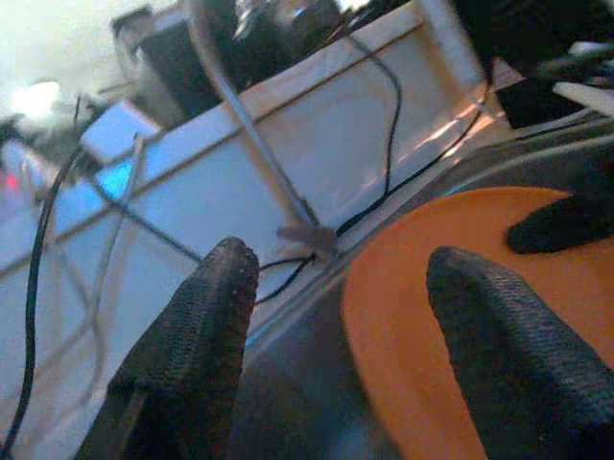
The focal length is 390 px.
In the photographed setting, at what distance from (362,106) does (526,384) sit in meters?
0.545

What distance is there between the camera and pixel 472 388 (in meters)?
0.079

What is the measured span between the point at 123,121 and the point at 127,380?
40.4cm

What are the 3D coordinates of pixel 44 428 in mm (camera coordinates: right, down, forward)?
(-274, 203, 399)

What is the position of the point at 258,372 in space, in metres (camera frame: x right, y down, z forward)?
(-0.052, 0.143, 0.396)

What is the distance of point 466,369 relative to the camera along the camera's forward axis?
0.082m

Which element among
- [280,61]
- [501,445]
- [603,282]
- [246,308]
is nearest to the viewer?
[501,445]

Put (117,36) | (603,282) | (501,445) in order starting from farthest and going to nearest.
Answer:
(117,36) > (603,282) > (501,445)

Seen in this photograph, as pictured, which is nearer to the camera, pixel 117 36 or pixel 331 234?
pixel 331 234

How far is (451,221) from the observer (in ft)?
0.965

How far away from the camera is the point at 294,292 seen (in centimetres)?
47.5

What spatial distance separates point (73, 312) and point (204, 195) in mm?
188

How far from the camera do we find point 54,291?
1.298 feet

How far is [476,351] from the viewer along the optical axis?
0.252ft

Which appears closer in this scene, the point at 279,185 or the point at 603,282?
the point at 603,282

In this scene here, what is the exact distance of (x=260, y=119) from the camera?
49.3cm

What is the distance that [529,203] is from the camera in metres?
0.264

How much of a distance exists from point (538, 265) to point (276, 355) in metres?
0.267

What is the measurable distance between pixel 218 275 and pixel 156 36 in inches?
20.97

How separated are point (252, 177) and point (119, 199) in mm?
156

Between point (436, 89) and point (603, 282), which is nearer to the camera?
point (603, 282)

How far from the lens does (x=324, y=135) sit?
0.538 meters

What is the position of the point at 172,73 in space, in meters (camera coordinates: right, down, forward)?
(-0.184, -0.215, 0.515)
